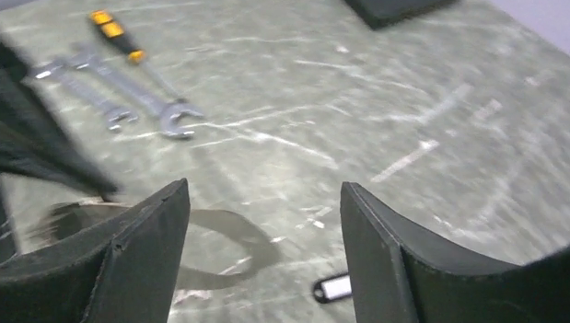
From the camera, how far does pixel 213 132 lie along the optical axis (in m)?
0.455

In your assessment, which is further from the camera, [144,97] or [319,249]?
[144,97]

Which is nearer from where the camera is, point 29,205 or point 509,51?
point 29,205

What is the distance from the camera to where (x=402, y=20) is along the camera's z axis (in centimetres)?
57.3

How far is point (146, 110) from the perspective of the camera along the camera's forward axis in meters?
0.467

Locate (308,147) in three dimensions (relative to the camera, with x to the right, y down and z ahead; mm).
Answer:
(27, -16, 450)

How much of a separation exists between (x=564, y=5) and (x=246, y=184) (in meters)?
0.497

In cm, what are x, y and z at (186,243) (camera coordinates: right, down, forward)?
(-9.4, 7.8, 38.5)

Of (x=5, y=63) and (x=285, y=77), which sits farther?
(x=285, y=77)

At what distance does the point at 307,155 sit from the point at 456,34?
1.012ft

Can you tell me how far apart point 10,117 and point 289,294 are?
27.2 centimetres

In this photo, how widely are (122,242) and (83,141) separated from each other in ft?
1.320

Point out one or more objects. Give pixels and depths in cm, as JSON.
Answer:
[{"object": "yellow-handled screwdriver", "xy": [113, 31], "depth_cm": 50.4}]

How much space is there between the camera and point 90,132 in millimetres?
450

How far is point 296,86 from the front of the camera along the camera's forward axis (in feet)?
1.640

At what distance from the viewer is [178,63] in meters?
0.513

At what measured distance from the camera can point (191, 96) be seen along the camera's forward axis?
1.588 feet

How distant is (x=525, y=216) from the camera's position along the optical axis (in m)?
0.415
